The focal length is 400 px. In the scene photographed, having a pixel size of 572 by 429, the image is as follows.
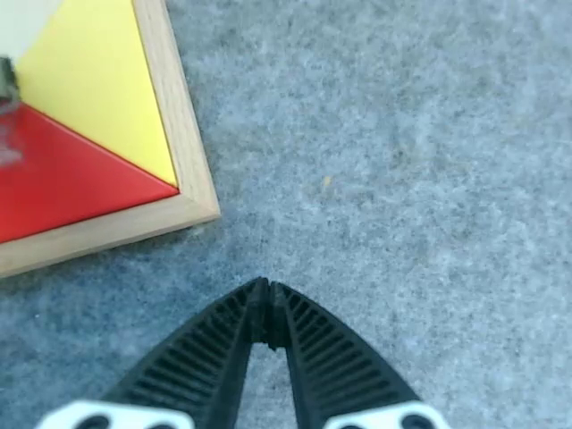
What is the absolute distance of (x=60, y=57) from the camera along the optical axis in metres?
0.137

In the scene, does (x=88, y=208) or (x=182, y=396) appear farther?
(x=88, y=208)

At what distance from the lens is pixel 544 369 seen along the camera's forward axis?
13.5cm

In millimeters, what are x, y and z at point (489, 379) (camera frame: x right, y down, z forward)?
(64, 55, 134)

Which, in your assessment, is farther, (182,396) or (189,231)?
(189,231)

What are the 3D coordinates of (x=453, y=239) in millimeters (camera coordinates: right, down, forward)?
(54, 9, 140)

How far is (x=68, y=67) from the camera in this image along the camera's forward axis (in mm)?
136

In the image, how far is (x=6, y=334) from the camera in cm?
13.4

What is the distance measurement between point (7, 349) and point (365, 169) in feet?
0.443

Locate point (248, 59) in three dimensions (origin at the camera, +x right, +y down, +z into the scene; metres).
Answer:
(-0.017, -0.057, 0.148)

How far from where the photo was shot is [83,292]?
5.35 inches

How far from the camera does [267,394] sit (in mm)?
133

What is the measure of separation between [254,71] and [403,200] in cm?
7.1

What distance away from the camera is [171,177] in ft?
0.436

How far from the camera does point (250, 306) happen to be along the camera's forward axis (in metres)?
0.110

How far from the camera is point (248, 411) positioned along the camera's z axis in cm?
13.2

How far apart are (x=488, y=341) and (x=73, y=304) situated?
0.457 feet

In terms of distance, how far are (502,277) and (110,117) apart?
143 millimetres

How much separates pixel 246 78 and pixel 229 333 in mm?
92

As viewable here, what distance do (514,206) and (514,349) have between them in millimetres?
48

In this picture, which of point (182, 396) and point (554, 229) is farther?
point (554, 229)
